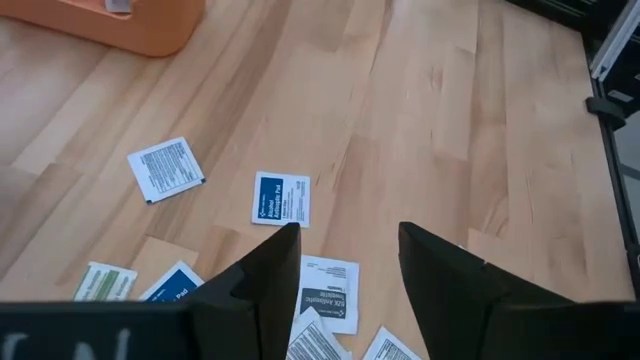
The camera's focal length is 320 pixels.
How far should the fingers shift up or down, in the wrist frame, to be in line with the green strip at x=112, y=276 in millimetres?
The green strip at x=112, y=276 is 88 mm down.

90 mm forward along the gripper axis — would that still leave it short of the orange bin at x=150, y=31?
Yes.

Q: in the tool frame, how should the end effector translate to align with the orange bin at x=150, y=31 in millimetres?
Approximately 165 mm left and 85 mm up.

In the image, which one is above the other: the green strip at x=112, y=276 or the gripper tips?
The gripper tips appear above the green strip at x=112, y=276 in the image.

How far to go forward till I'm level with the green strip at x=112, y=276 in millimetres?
Approximately 98 mm.

